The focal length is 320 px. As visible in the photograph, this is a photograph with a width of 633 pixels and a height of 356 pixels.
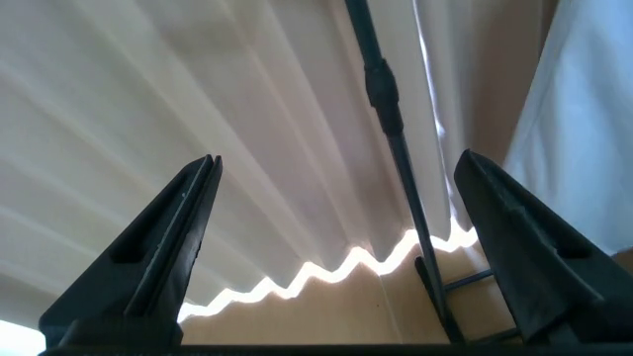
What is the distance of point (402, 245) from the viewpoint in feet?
3.699

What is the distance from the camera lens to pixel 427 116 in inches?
27.88

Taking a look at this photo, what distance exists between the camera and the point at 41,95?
585mm

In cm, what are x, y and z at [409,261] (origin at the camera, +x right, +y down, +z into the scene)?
(32.2, 28.3, 108.6)

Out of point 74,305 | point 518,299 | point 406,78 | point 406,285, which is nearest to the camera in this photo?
point 74,305

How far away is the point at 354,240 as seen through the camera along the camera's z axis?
1114mm

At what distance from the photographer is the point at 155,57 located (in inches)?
21.77

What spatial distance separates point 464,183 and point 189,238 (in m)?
0.130

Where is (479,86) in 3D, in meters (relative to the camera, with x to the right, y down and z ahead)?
(0.349, -0.189, 0.684)

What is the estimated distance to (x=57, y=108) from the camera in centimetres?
60.5

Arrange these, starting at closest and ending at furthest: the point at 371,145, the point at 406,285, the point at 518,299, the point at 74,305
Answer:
the point at 74,305 → the point at 518,299 → the point at 371,145 → the point at 406,285

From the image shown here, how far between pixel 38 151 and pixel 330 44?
634 mm

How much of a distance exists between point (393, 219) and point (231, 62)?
2.238 feet

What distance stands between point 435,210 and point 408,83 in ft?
1.494

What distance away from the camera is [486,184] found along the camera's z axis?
138 mm

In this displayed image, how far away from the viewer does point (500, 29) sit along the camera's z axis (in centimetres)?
60.1

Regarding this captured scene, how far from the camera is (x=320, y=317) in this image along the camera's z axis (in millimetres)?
1091

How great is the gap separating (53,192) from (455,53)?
918 millimetres

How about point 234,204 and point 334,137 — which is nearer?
point 334,137

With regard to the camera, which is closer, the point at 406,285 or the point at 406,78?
the point at 406,78

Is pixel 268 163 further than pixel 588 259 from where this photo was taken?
Yes

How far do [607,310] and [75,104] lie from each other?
74.9cm

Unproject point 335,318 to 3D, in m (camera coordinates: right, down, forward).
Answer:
(0.075, 0.467, 1.069)
